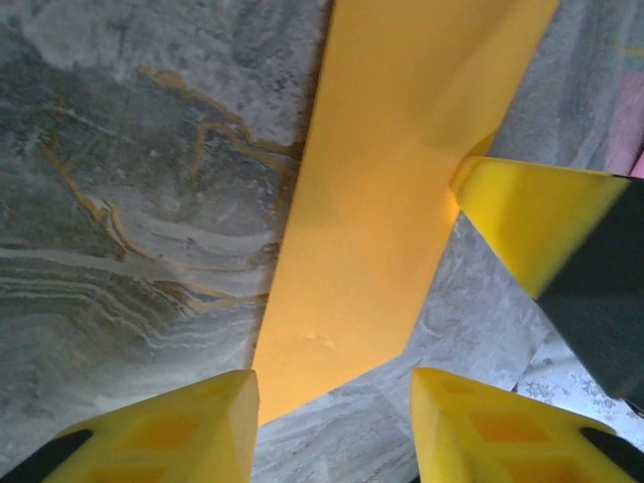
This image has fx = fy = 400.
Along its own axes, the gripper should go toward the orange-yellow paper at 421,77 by 2.5 cm right and 6.6 cm up.
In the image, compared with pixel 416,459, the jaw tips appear higher.
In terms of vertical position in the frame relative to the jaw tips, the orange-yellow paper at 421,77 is further up.
